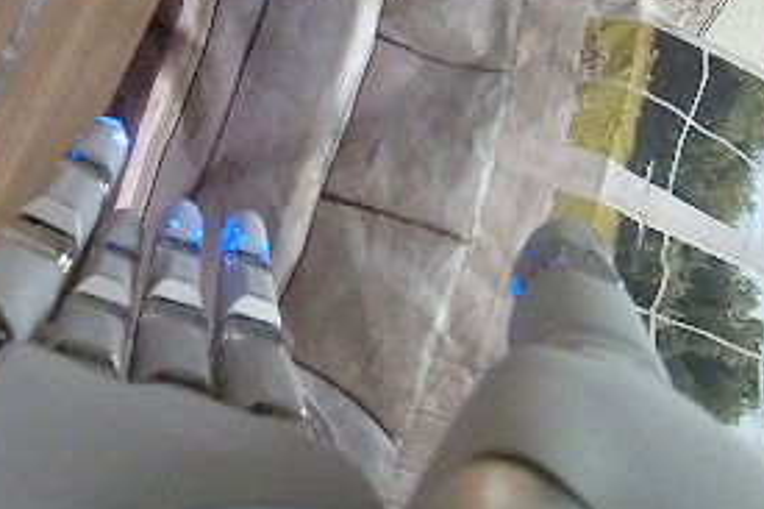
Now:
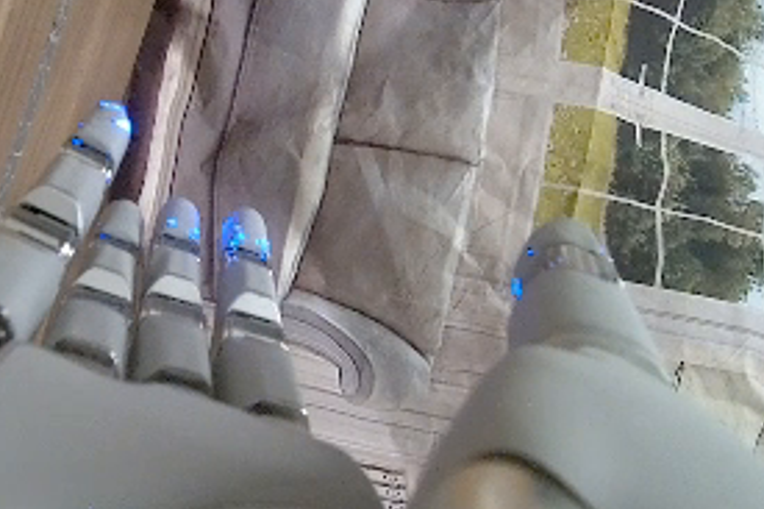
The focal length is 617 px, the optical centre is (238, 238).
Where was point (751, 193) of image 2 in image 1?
[751, 310]
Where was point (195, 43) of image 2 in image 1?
[186, 73]
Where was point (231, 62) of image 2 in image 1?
[222, 99]
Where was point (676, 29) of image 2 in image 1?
[688, 128]
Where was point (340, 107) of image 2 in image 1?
[330, 160]
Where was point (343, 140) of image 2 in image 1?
[329, 196]
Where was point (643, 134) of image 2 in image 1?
[644, 234]
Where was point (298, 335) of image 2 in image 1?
hidden
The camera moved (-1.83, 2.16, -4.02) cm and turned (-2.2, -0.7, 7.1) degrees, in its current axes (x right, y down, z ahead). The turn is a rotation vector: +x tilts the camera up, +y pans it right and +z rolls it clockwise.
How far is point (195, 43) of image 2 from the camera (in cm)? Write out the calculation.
Same point in image 1: (186, 73)
Lens distortion: small, but non-square pixels can throw off triangulation
Depth by eye ≈ 64.3 cm
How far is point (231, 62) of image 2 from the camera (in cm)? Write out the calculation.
Same point in image 1: (222, 99)
Lens distortion: small, but non-square pixels can throw off triangulation
Depth by eye ≈ 66.0 cm
